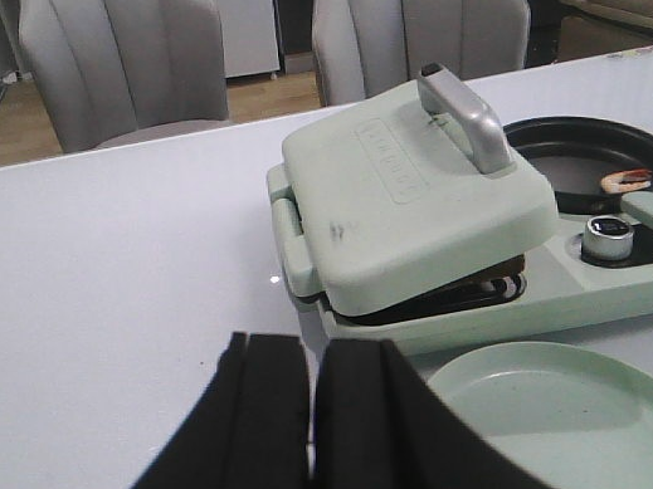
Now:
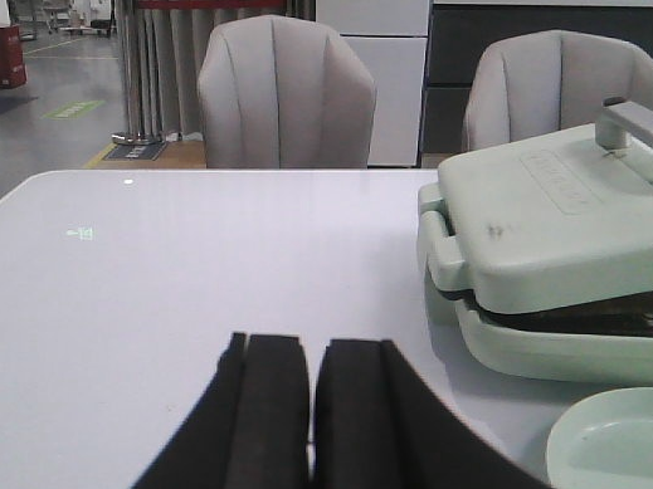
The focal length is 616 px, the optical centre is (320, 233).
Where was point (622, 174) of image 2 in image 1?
[444, 147]
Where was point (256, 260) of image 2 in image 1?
[117, 269]
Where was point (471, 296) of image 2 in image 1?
[325, 297]
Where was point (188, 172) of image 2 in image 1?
[26, 165]
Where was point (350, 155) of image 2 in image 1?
[205, 85]
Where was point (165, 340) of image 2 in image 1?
[34, 391]
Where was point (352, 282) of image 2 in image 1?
[219, 275]
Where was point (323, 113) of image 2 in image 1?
[168, 45]
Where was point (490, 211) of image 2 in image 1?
[331, 205]
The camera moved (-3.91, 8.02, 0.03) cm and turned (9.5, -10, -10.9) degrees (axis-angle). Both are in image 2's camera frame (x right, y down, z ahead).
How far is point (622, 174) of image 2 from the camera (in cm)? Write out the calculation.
In image 1: (444, 147)
Lens distortion: small
Without the rotation = (444, 147) rotated by (-9.5, 10, 10.9) degrees = (565, 284)
Parallax in y = 284 − 174 = 110 px
Pixels from centre = 284 − 233 = 51 px
Depth = (focal length × move down − pixels from centre × move ahead) / parallax = (616 × 8.02 − 51 × 0.03) / 110 = (4940.32 − 1.53) / 110 = 4938.79 / 110 = 44.9 cm
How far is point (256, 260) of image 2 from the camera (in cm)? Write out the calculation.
In image 1: (117, 269)
Lens distortion: small
Without the rotation = (117, 269) rotated by (-9.5, 10, 10.9) degrees = (215, 341)
Parallax in y = 341 − 260 = 81 px
Pixels from centre = 341 − 233 = 108 px
Depth = (focal length × move down − pixels from centre × move ahead) / parallax = (616 × 8.02 − 108 × 0.03) / 81 = (4940.32 − 3.24) / 81 = 4937.08 / 81 = 61.0 cm
